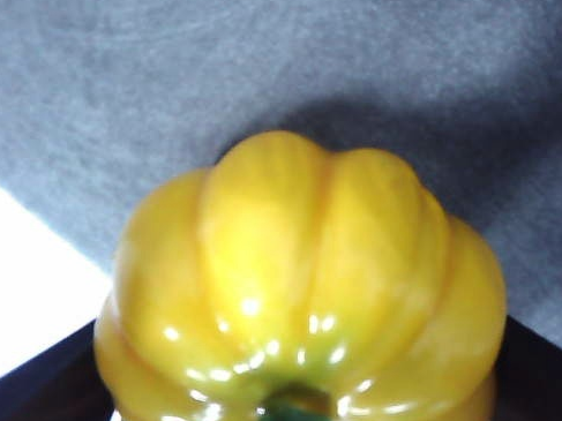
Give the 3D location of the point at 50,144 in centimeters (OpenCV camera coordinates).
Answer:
(-5.9, -1.7, 13.5)

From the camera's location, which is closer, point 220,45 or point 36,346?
point 220,45

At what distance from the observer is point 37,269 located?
5.98 inches

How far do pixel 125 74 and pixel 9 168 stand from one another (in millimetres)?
43

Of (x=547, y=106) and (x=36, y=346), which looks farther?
(x=36, y=346)

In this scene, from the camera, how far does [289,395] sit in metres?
0.082

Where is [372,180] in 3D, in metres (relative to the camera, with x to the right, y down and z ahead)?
(0.015, -0.005, 0.087)

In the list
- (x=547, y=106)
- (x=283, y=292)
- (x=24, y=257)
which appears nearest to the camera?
(x=283, y=292)

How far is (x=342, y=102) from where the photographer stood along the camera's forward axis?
0.120 m

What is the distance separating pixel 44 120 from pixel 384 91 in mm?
84

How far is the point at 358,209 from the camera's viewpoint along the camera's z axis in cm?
8.3

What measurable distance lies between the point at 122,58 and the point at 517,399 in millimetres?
110

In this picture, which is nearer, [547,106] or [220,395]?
[220,395]

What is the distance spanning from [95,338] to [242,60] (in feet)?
0.219

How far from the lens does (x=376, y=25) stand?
11.2cm

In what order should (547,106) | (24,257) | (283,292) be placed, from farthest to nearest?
(24,257), (547,106), (283,292)

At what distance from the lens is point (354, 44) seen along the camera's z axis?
11.4 cm

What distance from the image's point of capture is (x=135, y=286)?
85 mm

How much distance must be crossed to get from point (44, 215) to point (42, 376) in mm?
65

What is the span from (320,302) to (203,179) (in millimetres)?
33

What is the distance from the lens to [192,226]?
3.45 inches

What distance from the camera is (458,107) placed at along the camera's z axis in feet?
0.383

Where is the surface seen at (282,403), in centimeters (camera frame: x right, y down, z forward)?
(0.0, 3.0, 8.2)
